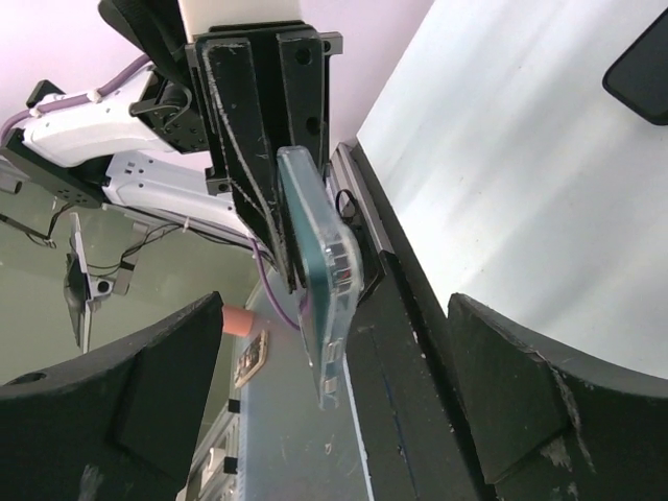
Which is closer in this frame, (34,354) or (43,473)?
(43,473)

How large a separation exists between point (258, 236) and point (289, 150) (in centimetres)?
7.8

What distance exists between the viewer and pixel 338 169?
30.80 inches

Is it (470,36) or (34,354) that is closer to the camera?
(470,36)

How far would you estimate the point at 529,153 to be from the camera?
361 millimetres

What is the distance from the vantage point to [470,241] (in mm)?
395

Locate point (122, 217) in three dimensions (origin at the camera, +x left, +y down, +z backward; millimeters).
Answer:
(446, -73, -838)

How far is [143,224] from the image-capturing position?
0.85 m

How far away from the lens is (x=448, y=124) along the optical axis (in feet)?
1.64

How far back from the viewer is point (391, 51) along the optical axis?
28.88 inches

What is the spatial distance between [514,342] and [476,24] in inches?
21.33

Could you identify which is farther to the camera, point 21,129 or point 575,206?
point 21,129

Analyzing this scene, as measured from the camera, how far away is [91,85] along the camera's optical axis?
0.70 m

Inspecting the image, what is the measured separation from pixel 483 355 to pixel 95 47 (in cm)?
79.9

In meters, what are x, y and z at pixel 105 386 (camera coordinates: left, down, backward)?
(0.043, 0.025, -0.074)

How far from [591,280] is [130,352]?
0.28 m

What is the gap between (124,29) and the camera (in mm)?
254
